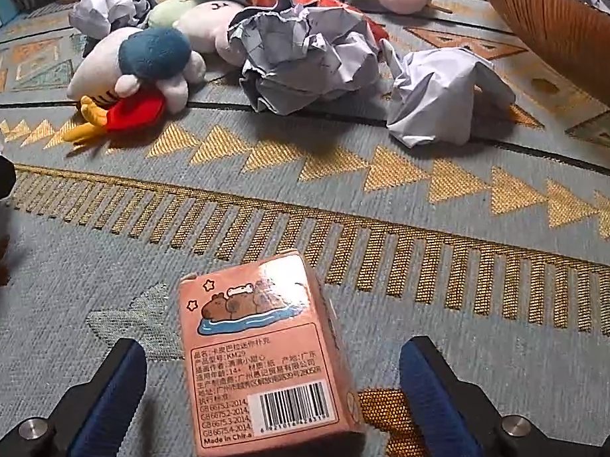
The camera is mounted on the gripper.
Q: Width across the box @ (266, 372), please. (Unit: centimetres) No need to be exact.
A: 4 centimeters
